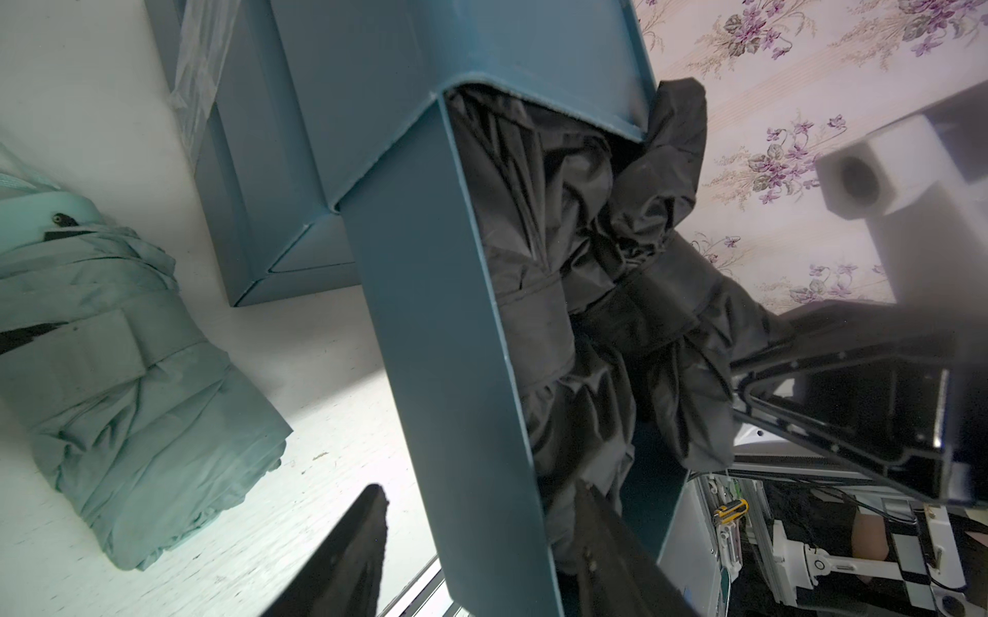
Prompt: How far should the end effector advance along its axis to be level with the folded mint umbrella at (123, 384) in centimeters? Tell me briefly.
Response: 5.5 cm more.

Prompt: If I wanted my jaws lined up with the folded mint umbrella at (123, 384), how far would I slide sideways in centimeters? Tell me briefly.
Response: Close to 15.5 cm to the left.

